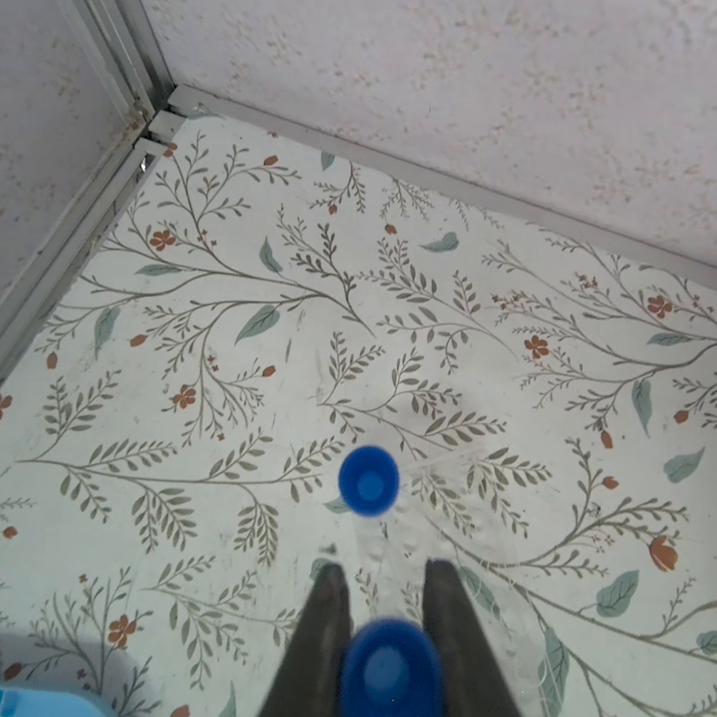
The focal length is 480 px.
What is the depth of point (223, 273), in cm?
32.1
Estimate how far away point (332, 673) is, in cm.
6.6
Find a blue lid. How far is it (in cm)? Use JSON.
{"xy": [391, 667], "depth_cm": 6.6}
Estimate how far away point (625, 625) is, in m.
0.253
